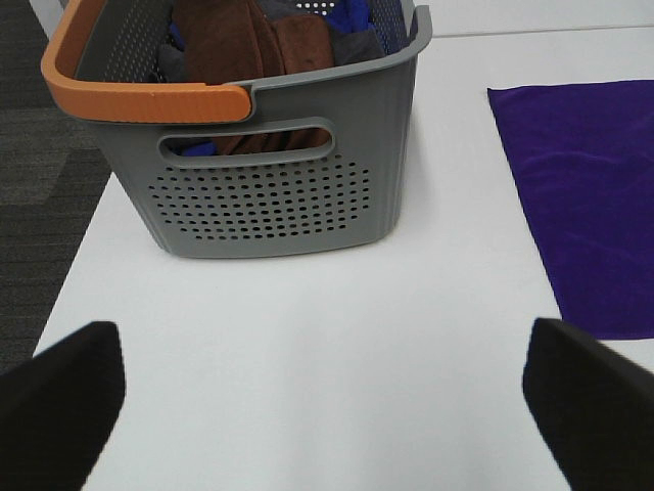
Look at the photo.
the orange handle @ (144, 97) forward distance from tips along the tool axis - 23.4 cm
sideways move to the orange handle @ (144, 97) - left: 11.2 cm
